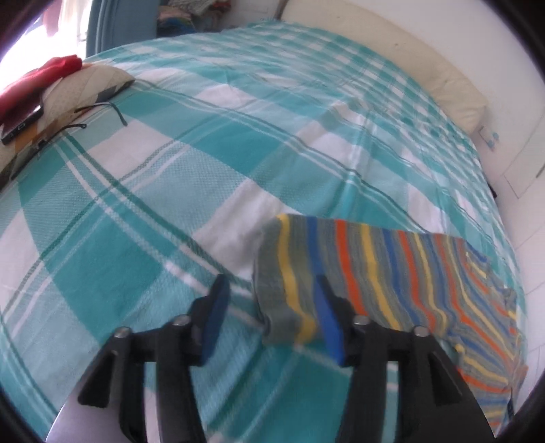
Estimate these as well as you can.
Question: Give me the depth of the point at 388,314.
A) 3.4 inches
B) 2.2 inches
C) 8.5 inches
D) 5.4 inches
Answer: D

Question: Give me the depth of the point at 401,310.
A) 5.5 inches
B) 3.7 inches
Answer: A

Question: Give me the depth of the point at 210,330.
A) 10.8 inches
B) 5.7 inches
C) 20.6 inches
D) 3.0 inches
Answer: D

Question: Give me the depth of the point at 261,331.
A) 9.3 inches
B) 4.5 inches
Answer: B

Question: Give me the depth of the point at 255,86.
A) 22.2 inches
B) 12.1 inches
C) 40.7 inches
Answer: B

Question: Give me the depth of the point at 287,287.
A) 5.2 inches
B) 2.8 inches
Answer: A

